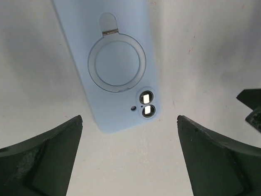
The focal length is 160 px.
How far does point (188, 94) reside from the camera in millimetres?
207

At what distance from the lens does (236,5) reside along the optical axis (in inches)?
6.98

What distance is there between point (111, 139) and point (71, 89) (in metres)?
0.08

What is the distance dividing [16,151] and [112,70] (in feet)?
0.38

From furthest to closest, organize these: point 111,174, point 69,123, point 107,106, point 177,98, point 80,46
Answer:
point 111,174, point 177,98, point 107,106, point 80,46, point 69,123

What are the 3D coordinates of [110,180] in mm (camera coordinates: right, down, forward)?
(-29, 118, 230)

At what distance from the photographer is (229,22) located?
0.599ft

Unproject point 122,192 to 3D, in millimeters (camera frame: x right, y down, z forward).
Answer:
(-12, 146, 247)

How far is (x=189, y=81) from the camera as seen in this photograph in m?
0.20

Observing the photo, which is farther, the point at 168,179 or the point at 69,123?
the point at 168,179

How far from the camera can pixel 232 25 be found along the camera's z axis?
0.607 ft

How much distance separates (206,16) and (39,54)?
17.2 centimetres

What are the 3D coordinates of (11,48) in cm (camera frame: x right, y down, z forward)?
(-10.3, -4.3, 14.0)

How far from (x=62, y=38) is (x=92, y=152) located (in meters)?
0.14

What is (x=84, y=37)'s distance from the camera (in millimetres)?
151

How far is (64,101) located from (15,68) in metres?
0.05

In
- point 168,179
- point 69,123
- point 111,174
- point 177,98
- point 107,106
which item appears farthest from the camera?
point 168,179

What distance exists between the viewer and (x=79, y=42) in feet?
0.50

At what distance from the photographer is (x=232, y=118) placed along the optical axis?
0.25 m

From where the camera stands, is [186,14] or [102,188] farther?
[102,188]

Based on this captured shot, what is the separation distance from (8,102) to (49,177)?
10.5cm

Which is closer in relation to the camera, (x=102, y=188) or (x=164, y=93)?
(x=164, y=93)

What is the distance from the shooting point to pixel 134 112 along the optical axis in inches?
7.75
